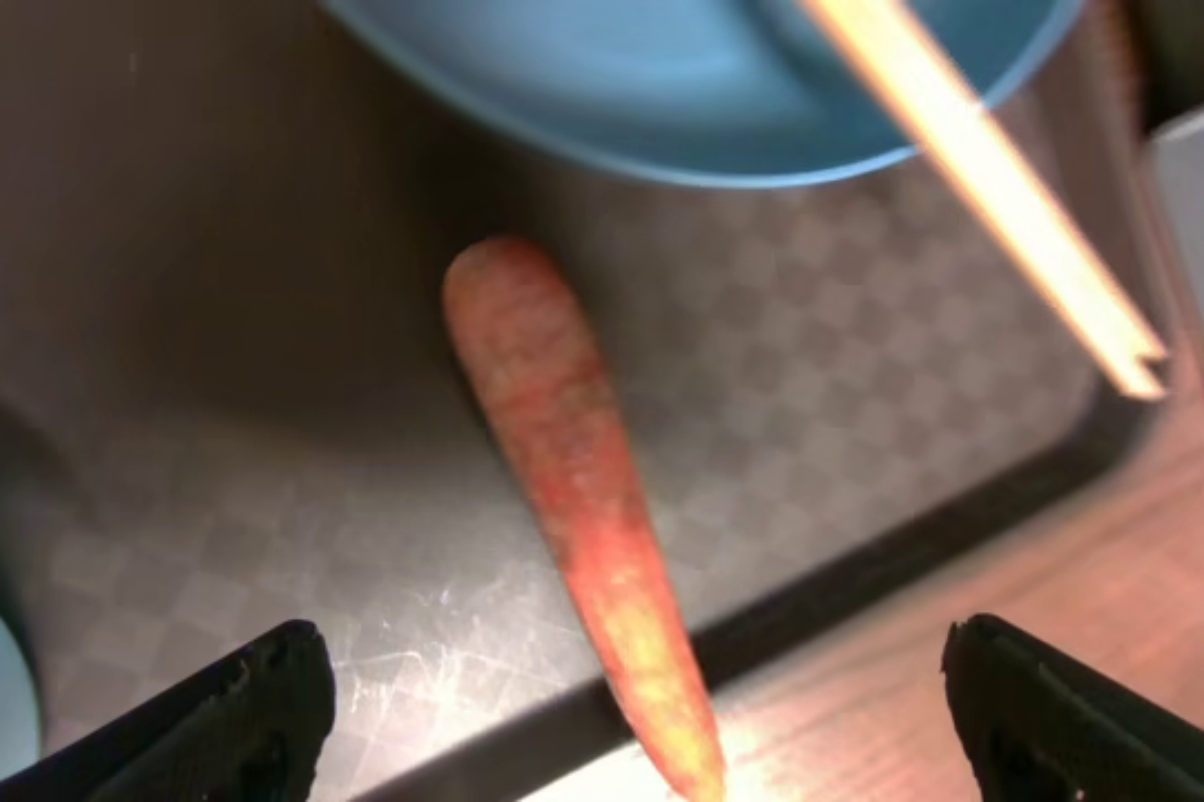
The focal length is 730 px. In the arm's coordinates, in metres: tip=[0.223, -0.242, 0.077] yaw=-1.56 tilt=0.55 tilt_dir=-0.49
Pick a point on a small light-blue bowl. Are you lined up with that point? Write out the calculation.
Small light-blue bowl: pixel (696, 92)
Spot straight below the gripper: (547, 564)
Gap right in the image ≈ 0.039 m
Gap up in the image ≈ 0.114 m
Image right, in the arm's axes = (cos(yaw), sin(yaw)) = (cos(-1.56), sin(-1.56)) = (0.011, -1.000)
Image up, in the arm's axes = (-sin(yaw), cos(yaw)) = (1.000, 0.011)
Move = gap right × image right + gap up × image up = 0.039 × (0.011, -1.000) + 0.114 × (1.000, 0.011) = (0.114, -0.038) m
Goal = tip + move = (0.223, -0.242) + (0.114, -0.038) = (0.337, -0.280) m
Length of the move = √(0.114² + (-0.038)²) = 0.120 m
Lined up (within 0.02 m)? 0.120 ≥ 0.02, so no
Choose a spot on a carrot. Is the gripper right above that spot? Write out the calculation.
Carrot: pixel (522, 335)
Spot straight below the gripper: (547, 564)
Gap right in the image ≈ -0.006 m
Gap up in the image ≈ 0.048 m
Image right, in the arm's axes = (cos(yaw), sin(yaw)) = (cos(-1.56), sin(-1.56)) = (0.011, -1.000)
Image up, in the arm's axes = (-sin(yaw), cos(yaw)) = (1.000, 0.011)
Move = gap right × image right + gap up × image up = -0.006 × (0.011, -1.000) + 0.048 × (1.000, 0.011) = (0.048, 0.007) m
Goal = tip + move = (0.223, -0.242) + (0.048, 0.007) = (0.271, -0.235) m
Length of the move = √(0.048² + 0.007²) = 0.049 m
Lined up (within 0.02 m)? 0.049 ≥ 0.02, so no
